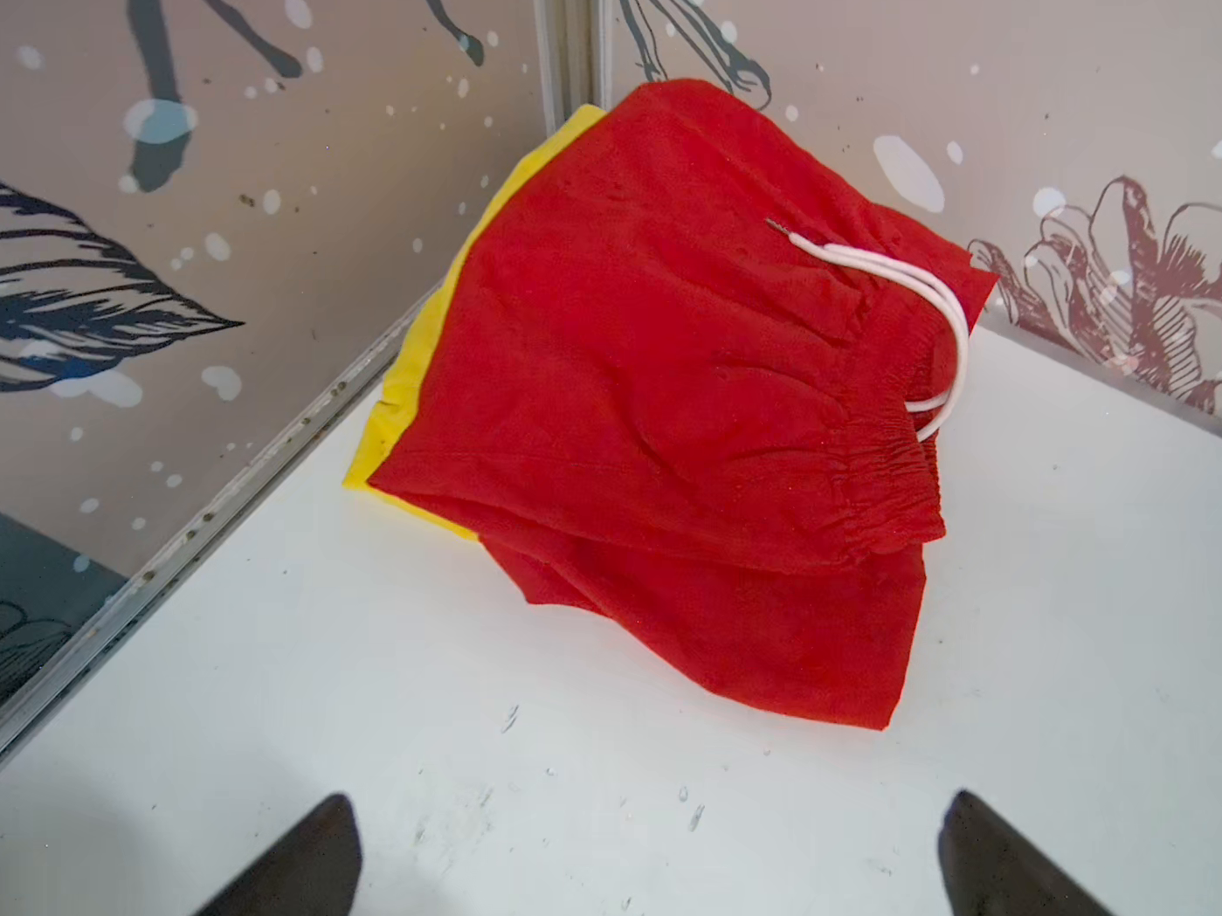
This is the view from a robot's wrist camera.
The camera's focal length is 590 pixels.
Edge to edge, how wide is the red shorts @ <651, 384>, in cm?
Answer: I'd estimate 25.4 centimetres.
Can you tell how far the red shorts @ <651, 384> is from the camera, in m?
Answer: Close to 0.293 metres.
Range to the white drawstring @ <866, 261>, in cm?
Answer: The depth is 30.8 centimetres.
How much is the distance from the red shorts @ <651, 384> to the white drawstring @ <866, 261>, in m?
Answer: Just about 0.130 metres.
